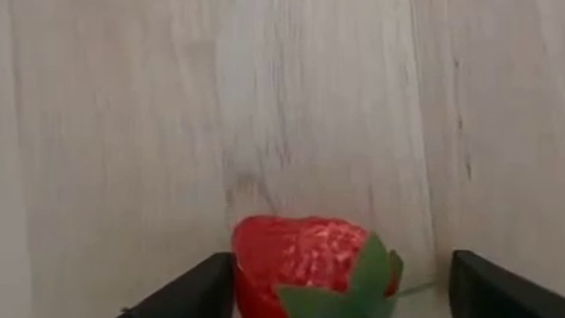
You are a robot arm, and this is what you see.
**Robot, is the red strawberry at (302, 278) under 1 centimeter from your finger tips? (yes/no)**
no

